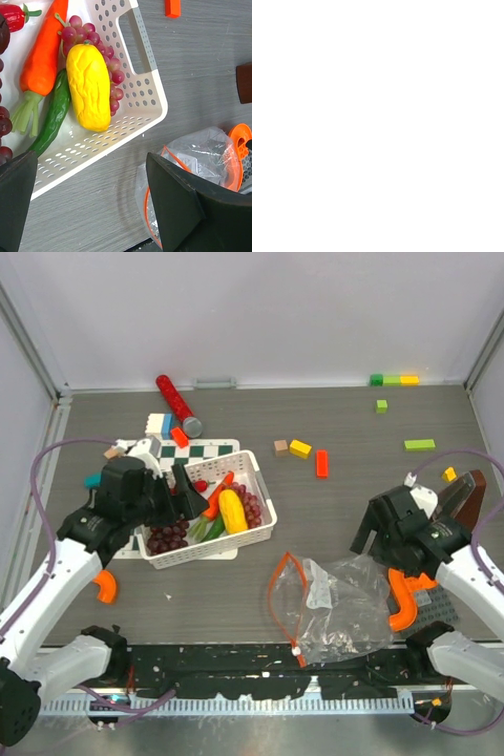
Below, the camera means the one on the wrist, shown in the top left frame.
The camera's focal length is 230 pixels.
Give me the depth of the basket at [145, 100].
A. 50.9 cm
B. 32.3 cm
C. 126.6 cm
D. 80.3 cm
B
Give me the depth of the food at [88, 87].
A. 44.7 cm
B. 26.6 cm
B
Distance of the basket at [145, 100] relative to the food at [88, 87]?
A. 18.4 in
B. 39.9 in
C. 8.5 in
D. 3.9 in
D
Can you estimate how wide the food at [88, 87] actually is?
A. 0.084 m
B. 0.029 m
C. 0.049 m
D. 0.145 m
C
